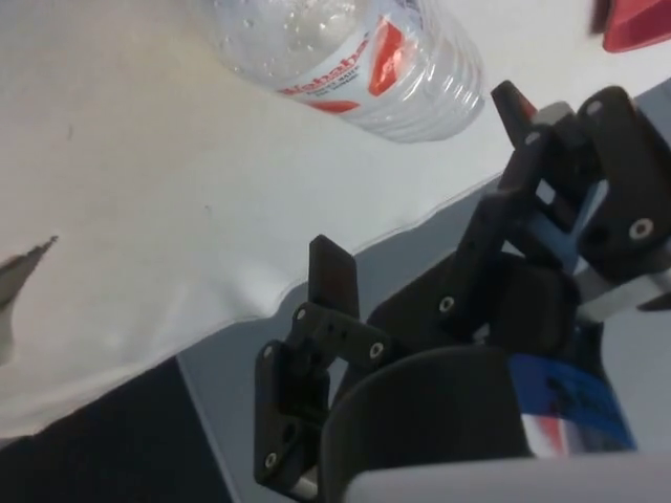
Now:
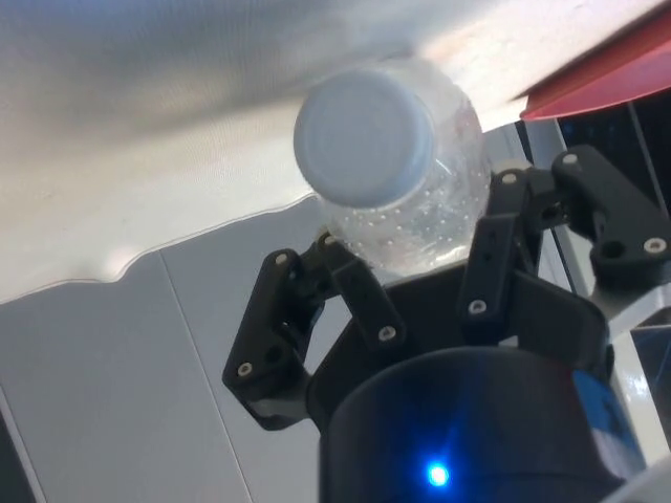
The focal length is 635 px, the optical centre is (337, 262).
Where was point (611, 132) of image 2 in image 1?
out of view
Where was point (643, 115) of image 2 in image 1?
out of view
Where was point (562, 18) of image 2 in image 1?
out of view
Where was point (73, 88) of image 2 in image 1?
out of view
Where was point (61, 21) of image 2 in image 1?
out of view
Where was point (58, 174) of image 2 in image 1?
[43, 91]
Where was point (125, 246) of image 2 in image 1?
[253, 266]
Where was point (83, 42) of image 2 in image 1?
out of view
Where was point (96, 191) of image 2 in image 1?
[118, 135]
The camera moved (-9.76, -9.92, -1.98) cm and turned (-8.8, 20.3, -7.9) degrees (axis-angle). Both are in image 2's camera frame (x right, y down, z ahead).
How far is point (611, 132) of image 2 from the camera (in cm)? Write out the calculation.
Same point in image 1: out of view, so can't triangulate
Depth by eye ≈ 202.7 cm
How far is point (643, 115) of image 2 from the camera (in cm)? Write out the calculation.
Same point in image 1: out of view, so can't triangulate
Depth by eye ≈ 203.4 cm
